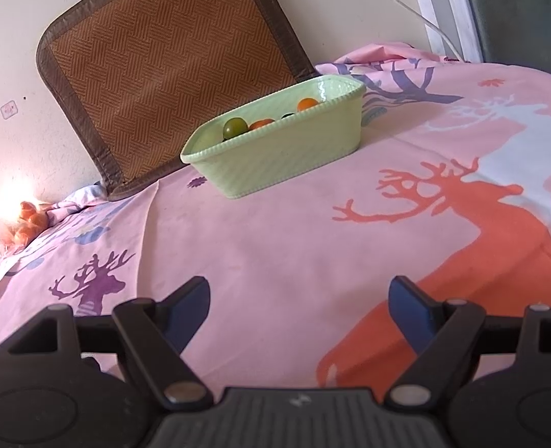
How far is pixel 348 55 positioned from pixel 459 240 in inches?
19.13

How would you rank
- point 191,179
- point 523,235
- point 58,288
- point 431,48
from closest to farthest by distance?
point 523,235 < point 58,288 < point 191,179 < point 431,48

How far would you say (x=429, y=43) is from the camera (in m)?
0.612

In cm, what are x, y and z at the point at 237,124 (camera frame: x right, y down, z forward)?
(-4.1, -10.6, 39.8)

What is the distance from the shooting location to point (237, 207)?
1.030 ft

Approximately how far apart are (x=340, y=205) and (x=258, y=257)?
0.066 m

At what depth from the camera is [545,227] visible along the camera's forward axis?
16.2 cm

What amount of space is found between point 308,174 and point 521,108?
7.89 inches

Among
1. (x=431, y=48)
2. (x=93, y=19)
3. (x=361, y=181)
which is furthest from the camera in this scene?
(x=431, y=48)

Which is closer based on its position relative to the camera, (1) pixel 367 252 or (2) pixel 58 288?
(1) pixel 367 252

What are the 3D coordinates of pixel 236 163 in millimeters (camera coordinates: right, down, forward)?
(-31, -49, 306)

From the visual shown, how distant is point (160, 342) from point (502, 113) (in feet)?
1.051

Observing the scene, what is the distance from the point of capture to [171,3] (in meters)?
0.494

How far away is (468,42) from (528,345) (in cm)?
62.4

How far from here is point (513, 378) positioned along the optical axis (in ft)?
0.180

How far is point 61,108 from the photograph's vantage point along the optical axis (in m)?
0.531

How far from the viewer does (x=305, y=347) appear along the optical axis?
0.171 meters

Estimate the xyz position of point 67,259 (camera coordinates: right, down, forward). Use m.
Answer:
(-0.227, 0.043, 0.371)

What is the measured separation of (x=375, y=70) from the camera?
0.528 meters

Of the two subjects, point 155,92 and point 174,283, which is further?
point 155,92

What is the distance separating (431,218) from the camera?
8.18 inches

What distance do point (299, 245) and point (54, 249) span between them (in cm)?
34.9

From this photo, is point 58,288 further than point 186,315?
Yes
